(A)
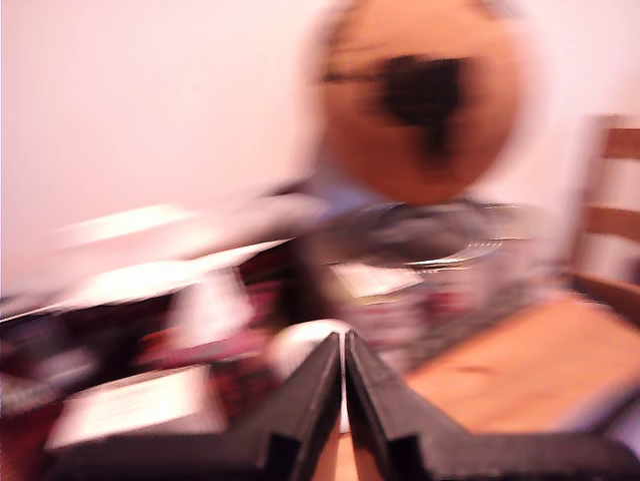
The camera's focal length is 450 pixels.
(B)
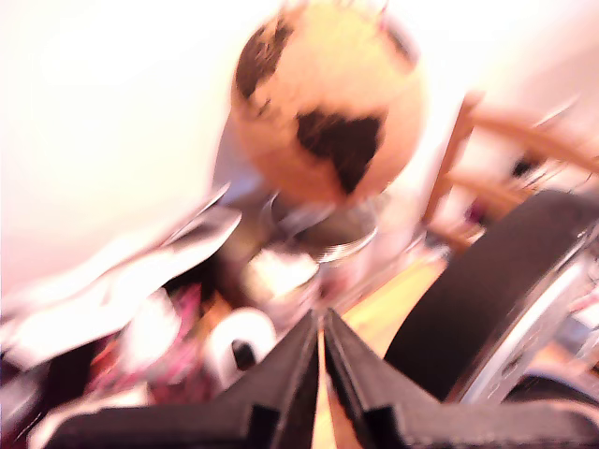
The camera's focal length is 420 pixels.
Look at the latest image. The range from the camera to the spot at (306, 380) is 0.100 meters.
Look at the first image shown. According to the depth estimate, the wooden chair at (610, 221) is 0.743 meters from the camera.
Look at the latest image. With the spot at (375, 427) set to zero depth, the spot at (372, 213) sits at 0.574 meters.
